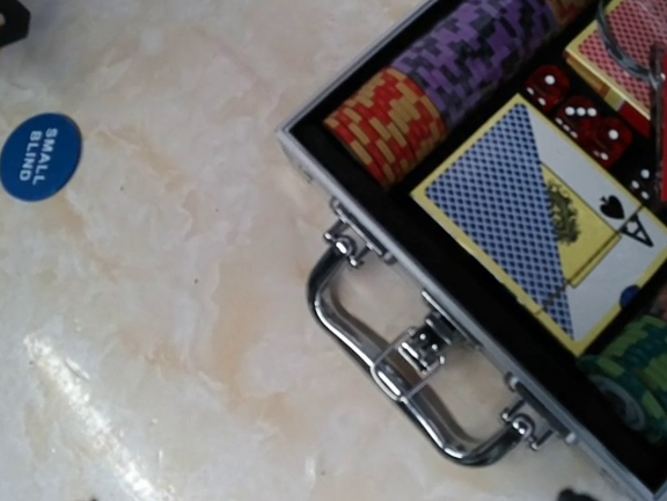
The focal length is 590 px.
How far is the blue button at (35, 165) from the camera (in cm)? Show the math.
Actual span ≈ 4.9 cm
Endpoints: (19, 199), (61, 114)
Span in pixels = sqrt((61 - 19)^2 + (199 - 114)^2) = 95 px
Depth = focal length * actual span / span in pixels = 590 * 4.9 / 95 = 30.4 cm
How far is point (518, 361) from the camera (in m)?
0.201
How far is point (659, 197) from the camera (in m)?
0.212
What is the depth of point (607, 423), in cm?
19.2
